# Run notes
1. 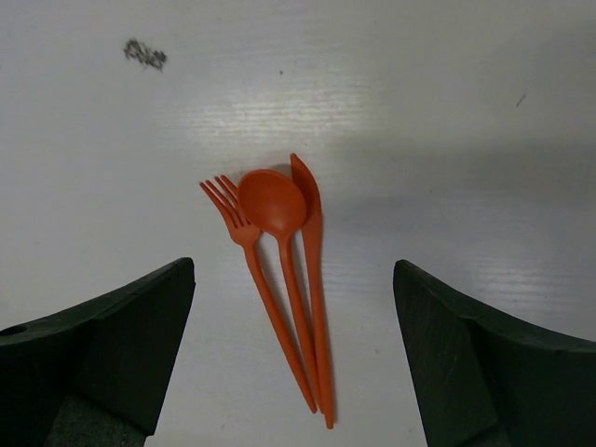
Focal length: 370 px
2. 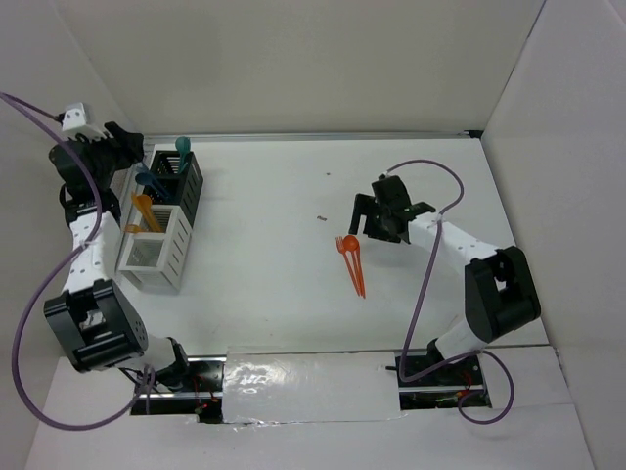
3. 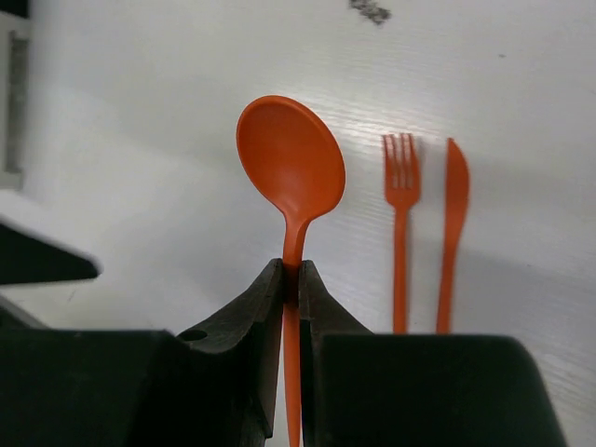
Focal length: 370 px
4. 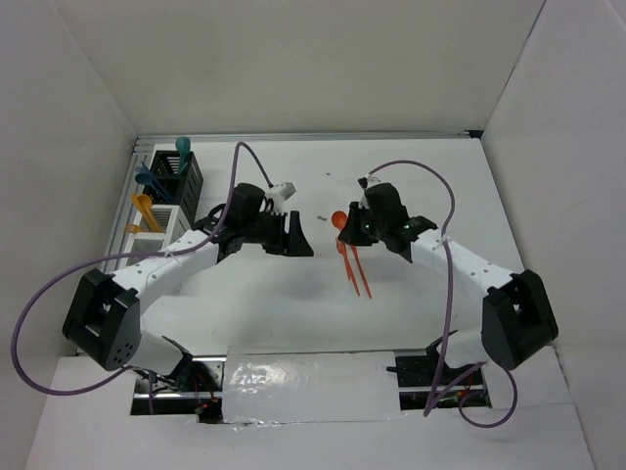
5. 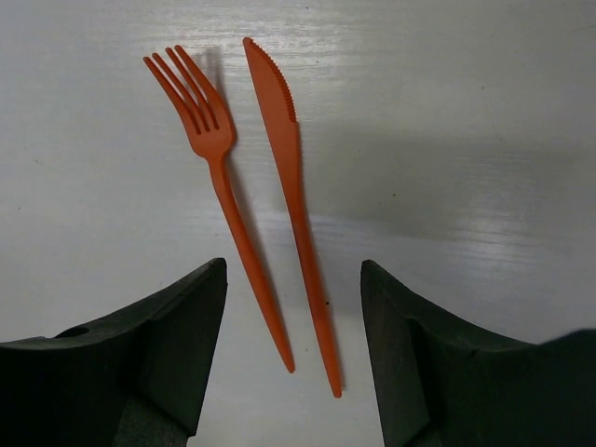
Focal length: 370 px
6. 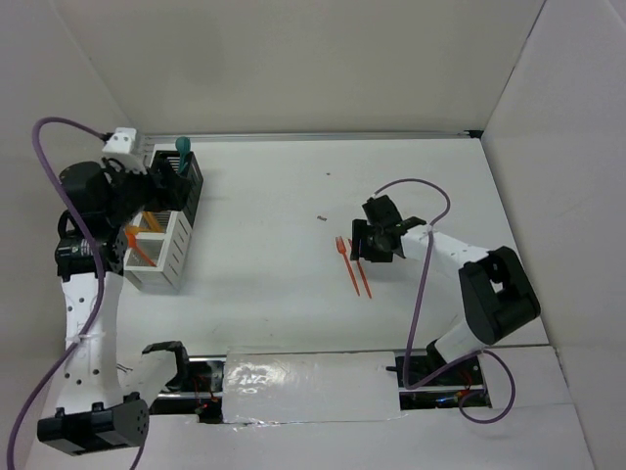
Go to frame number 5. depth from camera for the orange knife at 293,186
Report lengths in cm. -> 16.4 cm
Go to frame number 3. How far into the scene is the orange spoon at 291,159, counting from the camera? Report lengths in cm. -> 12.8 cm
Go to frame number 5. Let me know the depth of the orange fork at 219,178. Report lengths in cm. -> 16.7 cm
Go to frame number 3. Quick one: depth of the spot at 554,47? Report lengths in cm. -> 19.2 cm
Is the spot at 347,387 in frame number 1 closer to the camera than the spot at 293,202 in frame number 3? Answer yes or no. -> no
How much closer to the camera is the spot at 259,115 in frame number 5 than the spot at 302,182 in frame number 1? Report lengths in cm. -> 5.3 cm
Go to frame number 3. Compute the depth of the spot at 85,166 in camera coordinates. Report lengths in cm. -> 37.7 cm
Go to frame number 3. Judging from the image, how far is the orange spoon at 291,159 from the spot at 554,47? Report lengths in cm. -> 16.7 cm
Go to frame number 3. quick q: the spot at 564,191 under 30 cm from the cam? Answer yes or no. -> yes
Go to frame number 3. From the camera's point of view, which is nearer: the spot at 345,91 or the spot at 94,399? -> the spot at 94,399
